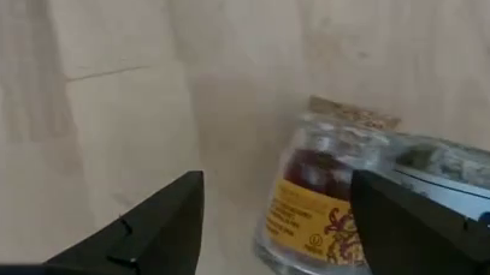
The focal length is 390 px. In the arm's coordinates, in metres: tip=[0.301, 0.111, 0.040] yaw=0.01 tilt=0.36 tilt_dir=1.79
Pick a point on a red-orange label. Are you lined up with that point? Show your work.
Red-orange label: pixel (328, 205)
Going straight down, the gripper lands at: (275, 176)
Error right in the picture: about 0.015 m
Error up in the picture: about -0.008 m
Picture right, in the arm's axes = (cos(yaw), sin(yaw)) = (cos(0.01), sin(0.01)) = (1.000, 0.010)
Picture up, in the arm's axes = (-sin(yaw), cos(yaw)) = (-0.010, 1.000)
Move = error right * picture right + error up * picture up = 0.015 * (1.000, 0.010) + (-0.008) * (-0.010, 1.000) = (0.015, -0.008) m
Goal = tip + move = (0.301, 0.111) + (0.015, -0.008) = (0.316, 0.103) m
Length of the move = sqrt(0.015^2 + (-0.008)^2) = 0.017 m
Lined up (within 0.02 m)? 0.017 < 0.02, so yes
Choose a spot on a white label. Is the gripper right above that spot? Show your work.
White label: pixel (478, 195)
Going straight down, the gripper lands at: (275, 176)
Error right in the picture: about 0.057 m
Error up in the picture: about -0.004 m
Picture right, in the arm's axes = (cos(yaw), sin(yaw)) = (cos(0.01), sin(0.01)) = (1.000, 0.010)
Picture up, in the arm's axes = (-sin(yaw), cos(yaw)) = (-0.010, 1.000)
Move = error right * picture right + error up * picture up = 0.057 * (1.000, 0.010) + (-0.004) * (-0.010, 1.000) = (0.057, -0.003) m
Goal = tip + move = (0.301, 0.111) + (0.057, -0.003) = (0.358, 0.108) m
Length of the move = sqrt(0.057^2 + (-0.003)^2) = 0.057 m
Lined up (within 0.02 m)? 0.057 >= 0.02, so no
